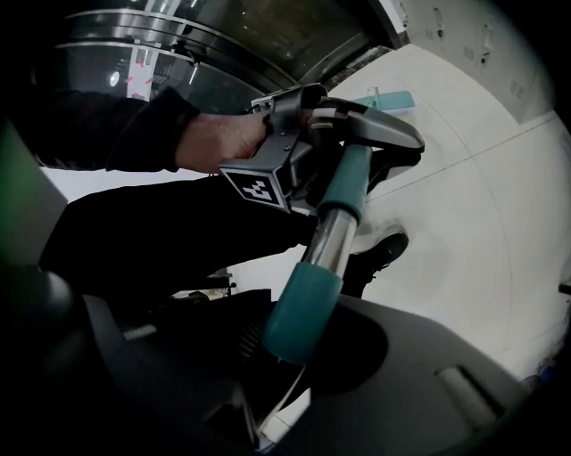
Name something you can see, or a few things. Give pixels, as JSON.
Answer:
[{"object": "teal end grip", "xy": [299, 313]}]

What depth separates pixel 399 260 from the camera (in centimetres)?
41.8

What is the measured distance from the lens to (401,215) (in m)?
0.432

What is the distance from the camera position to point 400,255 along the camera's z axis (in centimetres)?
40.5

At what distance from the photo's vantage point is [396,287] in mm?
408

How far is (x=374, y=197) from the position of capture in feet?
1.695

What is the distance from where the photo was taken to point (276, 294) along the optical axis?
2.975 feet
